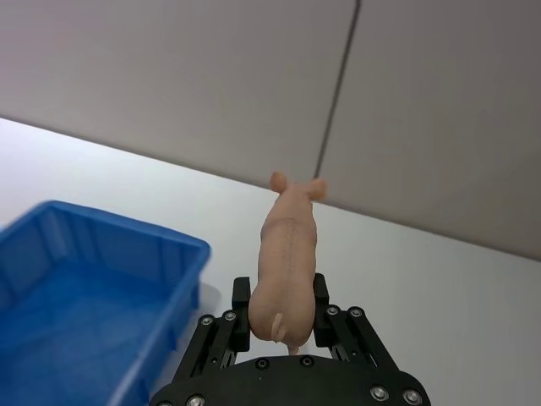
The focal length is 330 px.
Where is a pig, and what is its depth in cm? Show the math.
Location: (288, 249)
Opposite edges: (277, 342), (301, 184)
Size in the image = sqrt((301 - 277)**2 + (342 - 184)**2) = 160 px
Actual size ~ 8.2 cm
Depth = focal length * actual size / size in the image = 330 * 8.2 / 160 = 16.9 cm
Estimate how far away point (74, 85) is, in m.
0.53
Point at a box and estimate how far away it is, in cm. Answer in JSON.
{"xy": [110, 245], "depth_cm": 33.6}
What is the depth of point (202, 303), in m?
0.34
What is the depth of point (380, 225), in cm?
49.0
